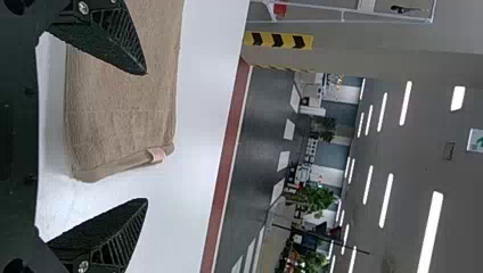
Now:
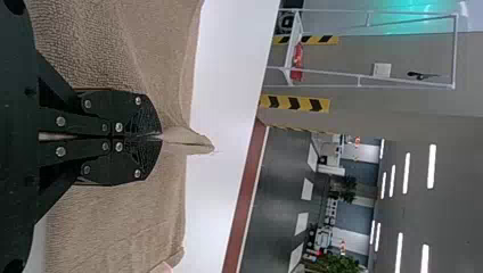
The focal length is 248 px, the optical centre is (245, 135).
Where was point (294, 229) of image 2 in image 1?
[276, 166]
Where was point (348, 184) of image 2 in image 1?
[327, 125]
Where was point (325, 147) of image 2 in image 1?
[307, 88]
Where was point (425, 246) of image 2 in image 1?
[390, 174]
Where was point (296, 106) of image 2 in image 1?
[280, 43]
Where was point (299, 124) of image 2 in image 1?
[281, 63]
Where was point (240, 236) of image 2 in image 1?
[227, 171]
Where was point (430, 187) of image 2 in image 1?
[401, 124]
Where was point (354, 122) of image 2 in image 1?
[336, 59]
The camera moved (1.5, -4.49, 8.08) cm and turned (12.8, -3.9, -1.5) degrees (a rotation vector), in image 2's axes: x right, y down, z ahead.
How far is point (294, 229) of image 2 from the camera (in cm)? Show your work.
Match in image 1: (276, 166)
Lens distortion: small
Corrected for the turn = (276, 166) rotated by (-12.8, 3.9, 1.5) degrees = (294, 227)
Disparity in y = 227 - 229 = -2 px, too small to triangulate
Estimated depth ≈ 594.0 cm
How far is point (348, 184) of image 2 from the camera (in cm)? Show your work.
Match in image 1: (327, 125)
Lens distortion: small
Corrected for the turn = (327, 125) rotated by (-12.8, 3.9, 1.5) degrees = (347, 184)
Disparity in x = 347 - 348 = -1 px, too small to triangulate
Estimated depth ≈ 1250.2 cm
